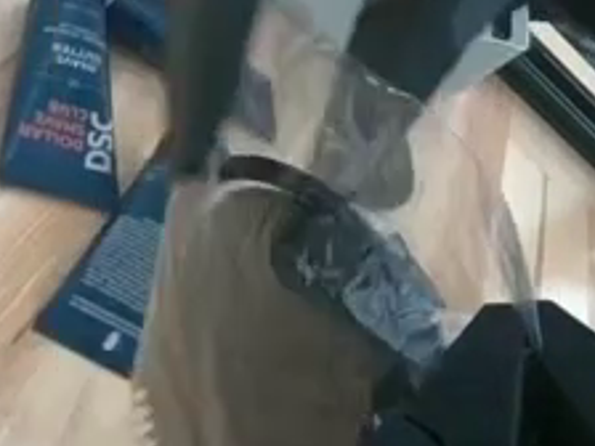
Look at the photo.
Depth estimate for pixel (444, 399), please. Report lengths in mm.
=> 76 mm
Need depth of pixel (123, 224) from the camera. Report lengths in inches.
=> 12.9 in
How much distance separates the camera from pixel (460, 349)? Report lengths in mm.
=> 88 mm
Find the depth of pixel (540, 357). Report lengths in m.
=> 0.086 m
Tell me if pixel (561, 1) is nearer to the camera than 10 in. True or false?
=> True
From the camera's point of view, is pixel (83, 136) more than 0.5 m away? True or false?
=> False
